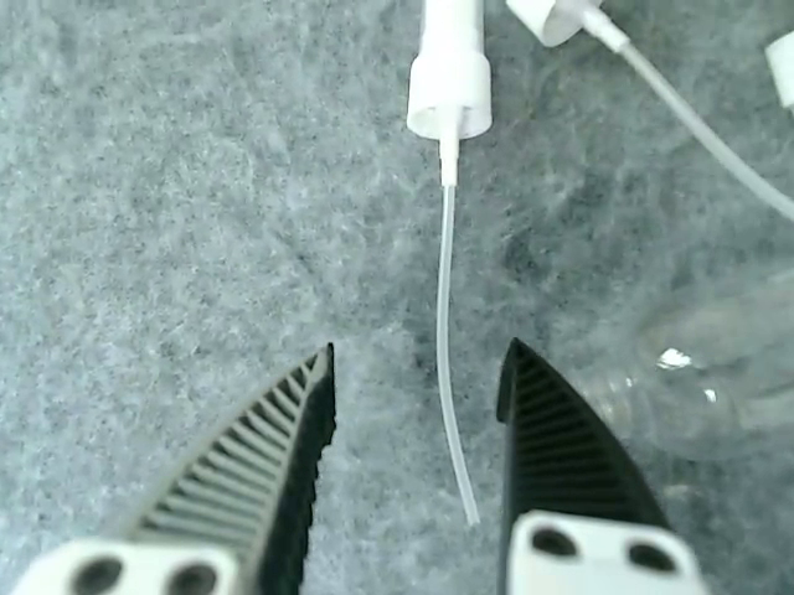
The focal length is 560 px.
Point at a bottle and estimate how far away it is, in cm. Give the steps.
Location: (701, 384)
Opposite edges: (676, 298), (713, 459)
Apparent size = sqrt((713 - 676)**2 + (459 - 298)**2) = 165 px
Physical size ~ 4.3 cm
Distance = focal length * physical size / apparent size = 560 * 4.3 / 165 = 14.6 cm
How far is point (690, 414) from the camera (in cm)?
14.7
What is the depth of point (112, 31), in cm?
15.5
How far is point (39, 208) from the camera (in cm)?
15.5
